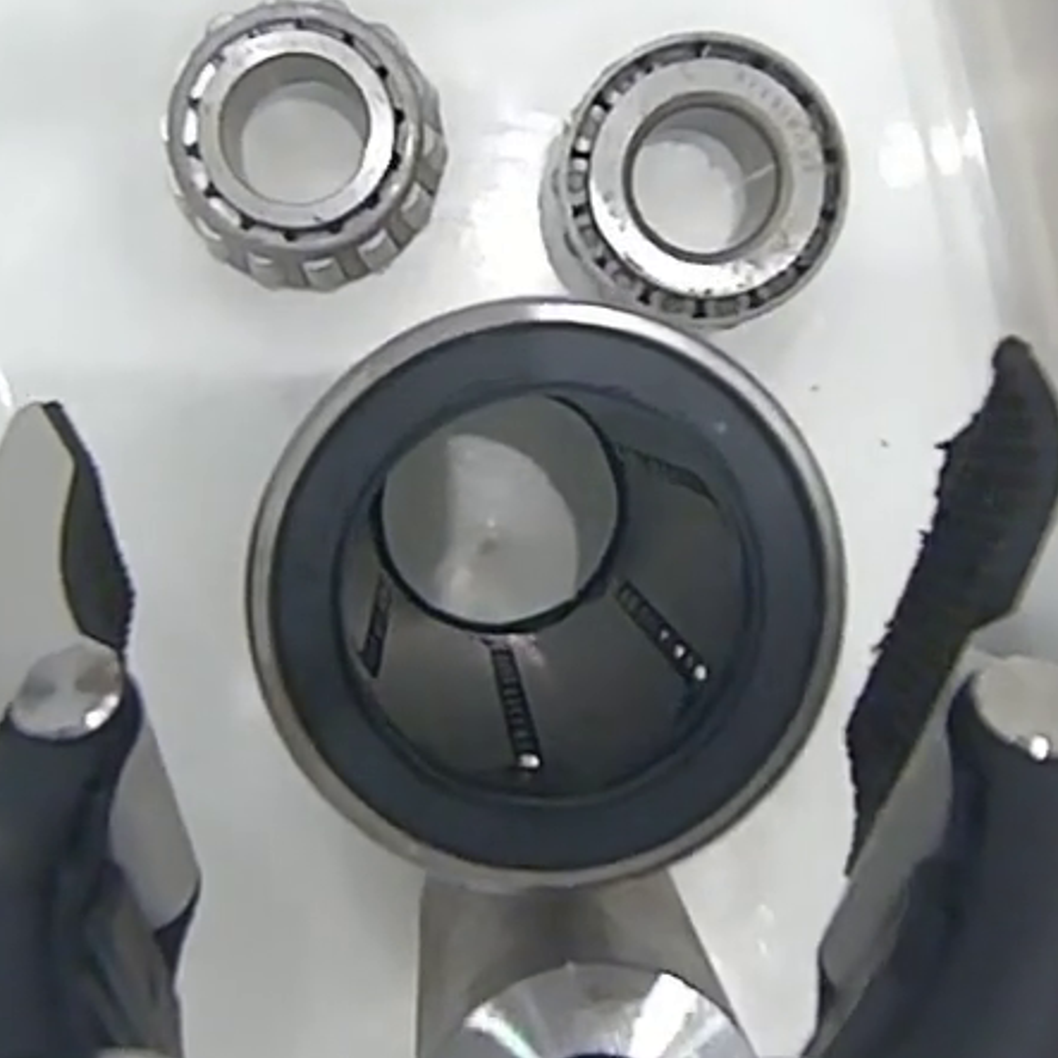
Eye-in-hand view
Between the steel bushing near column 290, row 230 and the large black-ringed bearing near column 598, row 361, the lens is nearest to the large black-ringed bearing.
The estimated width of the large black-ringed bearing near column 598, row 361 is 0.05 m.
distance from the steel bushing near column 290, row 230 to the large black-ringed bearing near column 598, row 361 is roughly 0.06 m
The span of the steel bushing near column 290, row 230 from edge to edge is 0.04 m.
